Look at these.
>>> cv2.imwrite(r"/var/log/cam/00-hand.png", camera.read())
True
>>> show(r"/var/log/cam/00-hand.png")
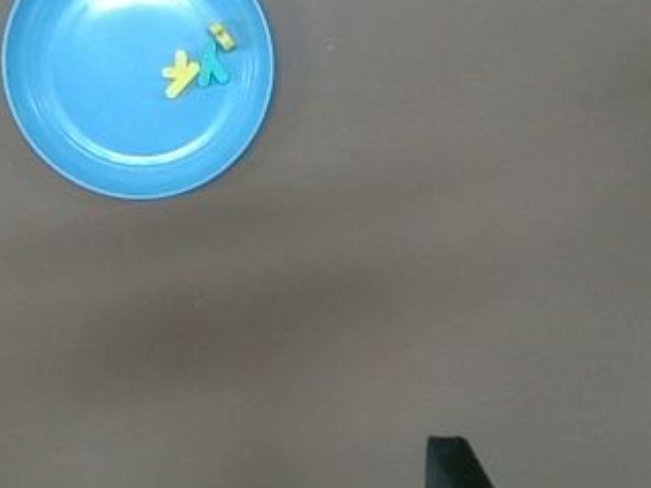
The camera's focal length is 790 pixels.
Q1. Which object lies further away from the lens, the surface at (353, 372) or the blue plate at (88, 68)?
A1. The surface at (353, 372), it's more distant.

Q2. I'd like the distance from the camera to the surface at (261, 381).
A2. That's 66.5 cm.

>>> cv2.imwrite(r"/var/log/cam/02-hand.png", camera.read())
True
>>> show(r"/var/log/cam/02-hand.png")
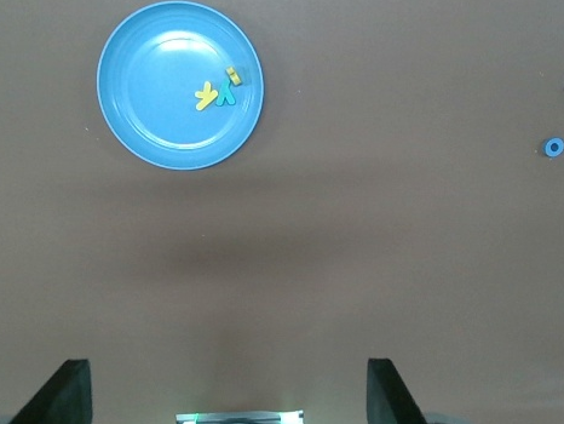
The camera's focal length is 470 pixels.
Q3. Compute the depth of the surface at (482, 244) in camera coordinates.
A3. Around 67.0 cm.

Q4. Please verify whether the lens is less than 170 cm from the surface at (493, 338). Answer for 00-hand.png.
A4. Yes

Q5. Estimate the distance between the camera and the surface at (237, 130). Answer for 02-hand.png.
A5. About 58.2 cm.

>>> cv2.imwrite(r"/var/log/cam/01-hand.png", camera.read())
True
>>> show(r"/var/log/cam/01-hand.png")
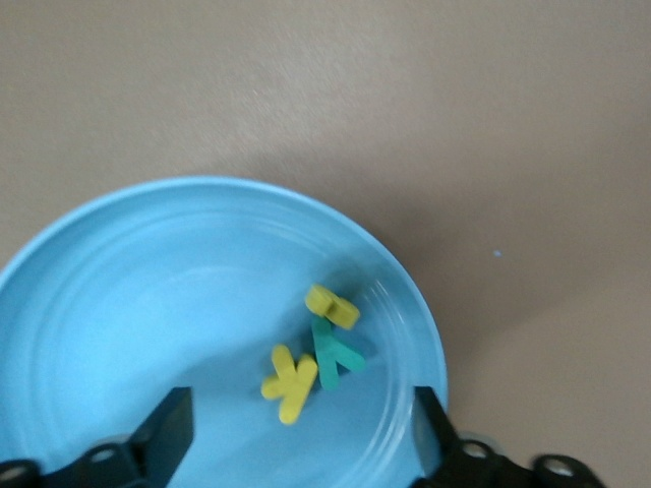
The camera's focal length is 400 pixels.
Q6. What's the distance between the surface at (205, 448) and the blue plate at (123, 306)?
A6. Around 7.8 cm, point to point.

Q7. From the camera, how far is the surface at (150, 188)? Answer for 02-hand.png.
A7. Approximately 60.8 cm.

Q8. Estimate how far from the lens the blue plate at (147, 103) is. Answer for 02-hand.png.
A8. It's roughly 56.8 cm from the lens.

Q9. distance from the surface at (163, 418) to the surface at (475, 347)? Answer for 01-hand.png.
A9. 14.7 cm or so.

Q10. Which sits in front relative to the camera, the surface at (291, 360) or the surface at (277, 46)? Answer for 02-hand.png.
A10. The surface at (277, 46) is closest.

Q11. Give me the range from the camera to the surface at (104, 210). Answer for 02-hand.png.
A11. Roughly 61.2 cm from the viewpoint.

